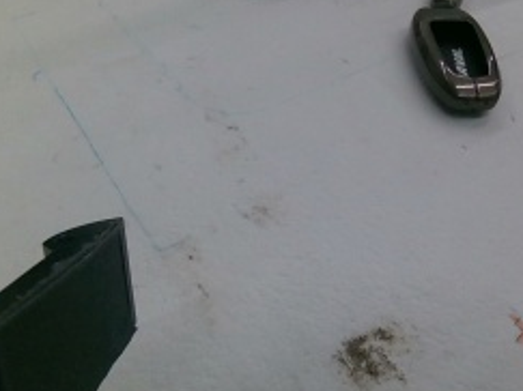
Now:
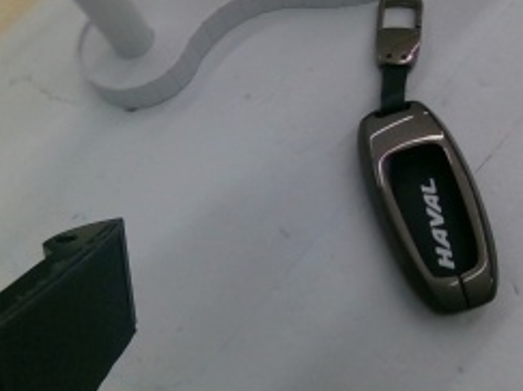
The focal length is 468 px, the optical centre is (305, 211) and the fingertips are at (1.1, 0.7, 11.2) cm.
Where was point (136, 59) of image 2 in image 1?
out of view
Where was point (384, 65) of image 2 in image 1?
[436, 1]
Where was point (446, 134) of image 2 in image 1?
[476, 23]
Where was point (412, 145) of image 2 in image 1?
[451, 19]
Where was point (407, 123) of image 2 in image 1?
[449, 12]
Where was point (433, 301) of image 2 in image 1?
[451, 110]
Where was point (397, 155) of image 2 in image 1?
[438, 24]
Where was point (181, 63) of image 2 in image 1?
out of view
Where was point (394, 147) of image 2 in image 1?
[438, 17]
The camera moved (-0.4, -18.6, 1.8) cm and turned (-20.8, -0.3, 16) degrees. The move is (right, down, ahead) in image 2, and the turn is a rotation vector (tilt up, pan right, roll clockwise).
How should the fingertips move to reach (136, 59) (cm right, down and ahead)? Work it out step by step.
Same point in image 1: out of view, so can't triangulate
Depth by eye ≈ 22.1 cm
Right of the camera = (x - centre x) × depth / focal length = (136 - 305) × 22.1 / 468 = -8.0 cm
Down from the camera = (y - centre y) × depth / focal length = (59 - 211) × 22.1 / 468 = -7.2 cm
From the fingertips = (right, down, depth) - fingertips = (-8.0, -7.2, 22.1) - (1.1, 0.7, 11.2) = (-9.1, -7.9, 10.9) cm
Is that point where the fingertips would close? no
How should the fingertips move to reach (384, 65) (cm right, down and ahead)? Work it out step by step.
Same point in image 1: (436, 1)
Lens distortion: small
With the camera's turn undone = (436, 1) rotated by (20.8, 0.3, -16) degrees = (368, -297)
Disparity in y = -297 - 65 = -362 px
Pixels from centre = -297 - 211 = -508 px
Depth = (focal length × move down - pixels from centre × move ahead) / disparity = (468 × (-18.6) - (-508) × 1.8) / (-362) = (-8704.8 - (-914.4)) / (-362) = -7790.4 / (-362) = 21.5 cm
Right of the camera = (x - centre x) × depth / focal length = (384 - 305) × 21.5 / 468 = 3.6 cm
Down from the camera = (y - centre y) × depth / focal length = (65 - 211) × 21.5 / 468 = -6.7 cm
From the fingertips = (right, down, depth) - fingertips = (3.6, -6.7, 21.5) - (1.1, 0.7, 11.2) = (2.5, -7.4, 10.3) cm
Is that point where the fingertips would close? no
